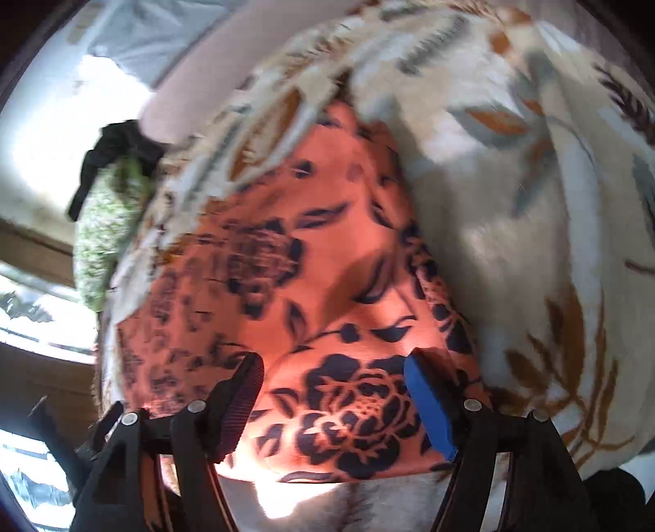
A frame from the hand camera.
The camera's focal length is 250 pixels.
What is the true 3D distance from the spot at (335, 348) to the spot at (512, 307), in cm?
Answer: About 9.4 cm apart.
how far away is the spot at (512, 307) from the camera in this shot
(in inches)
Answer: It's about 4.0 in away.
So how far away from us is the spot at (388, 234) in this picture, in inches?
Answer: 4.9 in from the camera.
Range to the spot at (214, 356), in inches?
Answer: Roughly 6.8 in from the viewpoint.
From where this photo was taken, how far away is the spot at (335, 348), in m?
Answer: 0.128 m or so.
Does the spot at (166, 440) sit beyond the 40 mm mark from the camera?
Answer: yes
